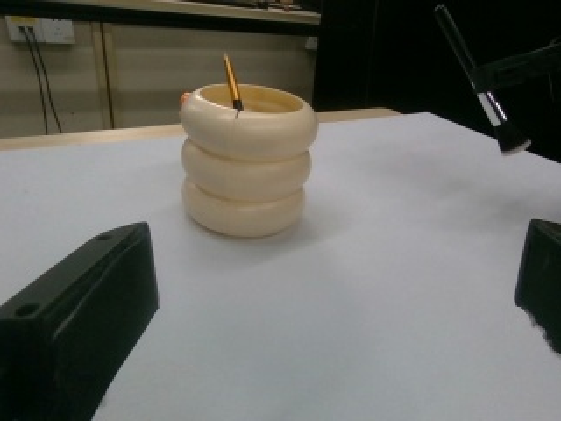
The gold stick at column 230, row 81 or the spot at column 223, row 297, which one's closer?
The spot at column 223, row 297.
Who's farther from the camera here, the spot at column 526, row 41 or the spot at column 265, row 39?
The spot at column 265, row 39.
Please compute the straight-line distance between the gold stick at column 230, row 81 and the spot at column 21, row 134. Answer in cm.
About 128.6 cm.
